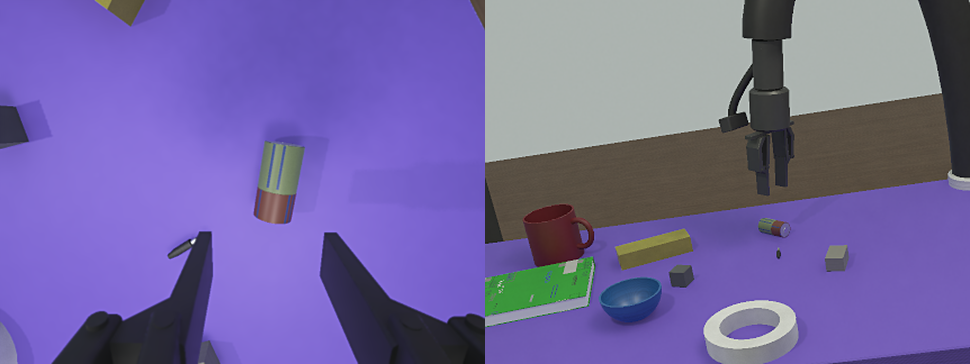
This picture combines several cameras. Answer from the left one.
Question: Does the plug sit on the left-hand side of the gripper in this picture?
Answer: Yes

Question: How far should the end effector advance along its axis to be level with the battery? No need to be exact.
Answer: 6 centimetres

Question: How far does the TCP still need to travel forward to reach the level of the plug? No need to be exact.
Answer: 8 centimetres

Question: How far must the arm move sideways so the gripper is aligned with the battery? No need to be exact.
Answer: Right by 1 centimetre

